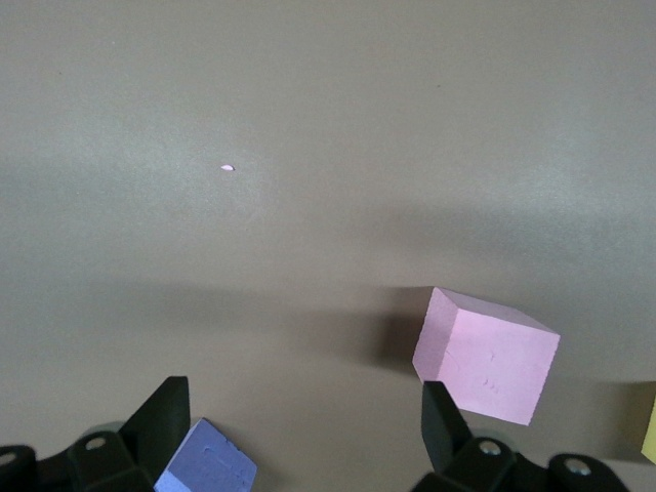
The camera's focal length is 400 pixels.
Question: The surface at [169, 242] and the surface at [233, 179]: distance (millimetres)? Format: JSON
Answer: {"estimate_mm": 65}

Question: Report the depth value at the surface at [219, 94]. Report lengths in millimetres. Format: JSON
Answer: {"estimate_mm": 271}

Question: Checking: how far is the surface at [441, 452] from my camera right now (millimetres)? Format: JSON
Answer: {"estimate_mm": 123}

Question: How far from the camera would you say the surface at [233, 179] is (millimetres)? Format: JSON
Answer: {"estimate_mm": 279}

